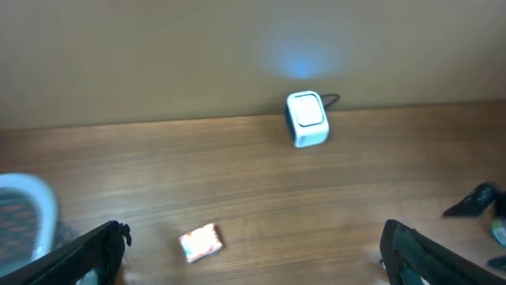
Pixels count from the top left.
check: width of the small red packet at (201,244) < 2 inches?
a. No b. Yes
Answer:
a
